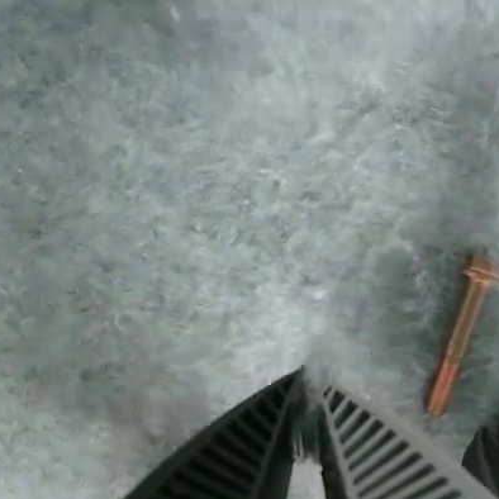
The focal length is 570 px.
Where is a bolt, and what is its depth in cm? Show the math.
Pixel: (459, 332)
Edge pixels: (427, 407), (488, 257)
Span in the image = sqrt((488 - 427)^2 + (407 - 257)^2) = 162 px
Real span: about 7.2 cm
Distance = focal length * real span / span in the image = 570 * 7.2 / 162 = 25.3 cm
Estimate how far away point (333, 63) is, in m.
0.24
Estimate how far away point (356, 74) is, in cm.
24.5
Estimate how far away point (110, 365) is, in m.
0.25
